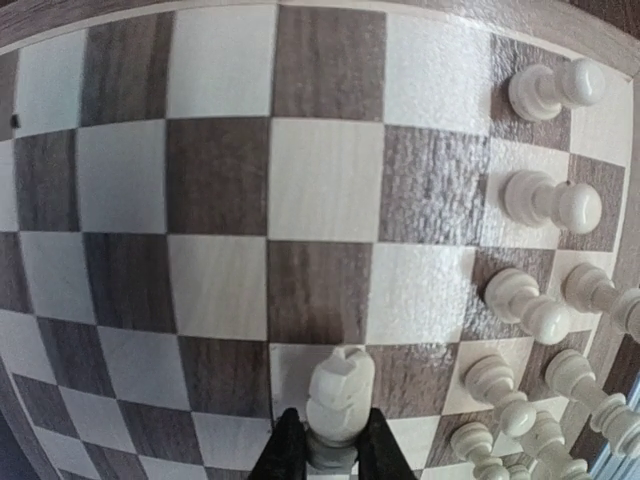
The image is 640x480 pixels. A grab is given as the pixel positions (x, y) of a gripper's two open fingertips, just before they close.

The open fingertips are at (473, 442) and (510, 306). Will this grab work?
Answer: No

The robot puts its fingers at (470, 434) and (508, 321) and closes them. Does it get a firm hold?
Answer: No

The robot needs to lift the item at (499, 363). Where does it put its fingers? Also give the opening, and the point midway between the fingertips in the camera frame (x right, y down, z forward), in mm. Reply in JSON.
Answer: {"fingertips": [[447, 415], [533, 346]], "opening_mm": 36, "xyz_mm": [52, 42, 93]}

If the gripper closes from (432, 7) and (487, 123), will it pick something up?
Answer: No

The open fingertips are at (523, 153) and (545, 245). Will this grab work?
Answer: Yes

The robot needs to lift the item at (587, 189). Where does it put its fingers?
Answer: [[469, 218], [589, 183]]

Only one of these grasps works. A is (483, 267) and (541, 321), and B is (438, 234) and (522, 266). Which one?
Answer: A

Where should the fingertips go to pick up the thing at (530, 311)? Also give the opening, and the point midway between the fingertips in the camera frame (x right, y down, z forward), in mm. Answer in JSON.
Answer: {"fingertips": [[485, 339], [537, 252]], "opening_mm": 29, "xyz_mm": [52, 13, 86]}

